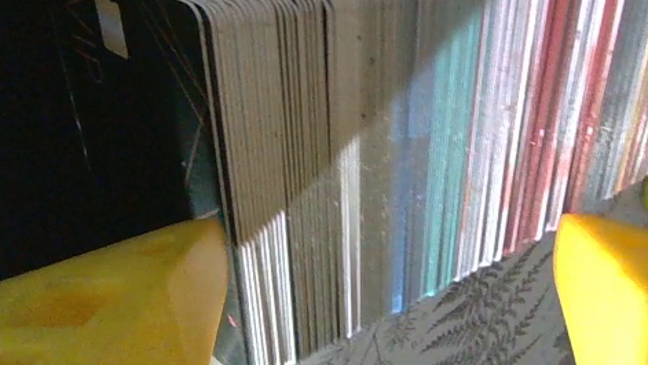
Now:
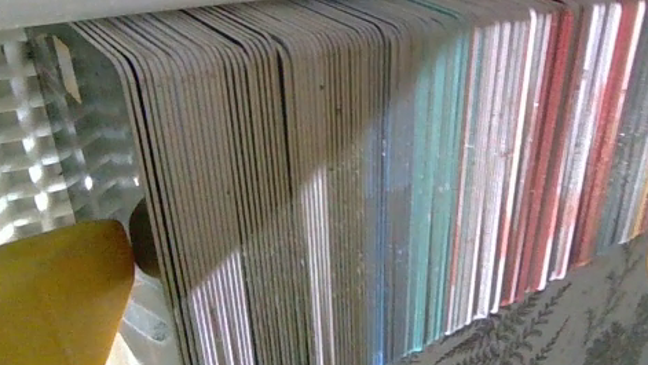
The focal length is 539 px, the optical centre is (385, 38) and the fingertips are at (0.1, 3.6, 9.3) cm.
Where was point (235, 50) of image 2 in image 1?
[286, 1]
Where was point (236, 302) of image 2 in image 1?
[278, 240]
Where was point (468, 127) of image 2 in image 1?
[480, 80]
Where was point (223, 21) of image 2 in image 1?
out of view
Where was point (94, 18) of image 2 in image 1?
out of view
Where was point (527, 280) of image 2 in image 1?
[526, 230]
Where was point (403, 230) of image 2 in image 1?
[422, 176]
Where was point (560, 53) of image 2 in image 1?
[558, 13]
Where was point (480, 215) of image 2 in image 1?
[488, 165]
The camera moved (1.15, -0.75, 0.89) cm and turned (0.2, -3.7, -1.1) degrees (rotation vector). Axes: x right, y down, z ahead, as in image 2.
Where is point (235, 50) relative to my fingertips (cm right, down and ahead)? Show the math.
Match in image 1: (286, 1)
Lens distortion: small
Without the rotation = (286, 1) rotated by (-0.2, 3.7, 1.1) degrees = (322, 2)
Parallax in x = 322 − 235 = 87 px
Pixels from centre = 322 − 385 = -63 px
Depth = (focal length × move right − pixels from centre × move ahead) / parallax = (539 × 1.15 − (-63) × 0.89) / 87 = (619.85 − (-56.07)) / 87 = 675.92 / 87 = 7.8 cm
Right of the camera = (x − centre x) × depth / focal length = (235 − 385) × 7.8 / 539 = -2.2 cm
Down from the camera = (y − centre y) × depth / focal length = (50 − 38) × 7.8 / 539 = 0.2 cm
Offset = (right, down, depth) − fingertips = (-2.2, 0.2, 7.8) − (0.1, 3.6, 9.3) = (-2.3, -3.4, -1.5) cm
Would closing now pinch that exact spot? no
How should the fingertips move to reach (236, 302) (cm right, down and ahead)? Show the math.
Match in image 1: (278, 240)
Lens distortion: small
Without the rotation = (278, 240) rotated by (-0.2, 3.7, 1.1) degrees = (310, 238)
Parallax in x = 310 − 236 = 74 px
Pixels from centre = 310 − 385 = -75 px
Depth = (focal length × move right − pixels from centre × move ahead) / parallax = (539 × 1.15 − (-75) × 0.89) / 74 = (619.85 − (-66.75)) / 74 = 686.6 / 74 = 9.3 cm
Right of the camera = (x − centre x) × depth / focal length = (236 − 385) × 9.3 / 539 = -2.6 cm
Down from the camera = (y − centre y) × depth / focal length = (302 − 38) × 9.3 / 539 = 4.6 cm
Offset = (right, down, depth) − fingertips = (-2.6, 4.6, 9.3) − (0.1, 3.6, 9.3) = (-2.7, 1.0, 0.0) cm
Would closing now pinch that exact spot? maybe
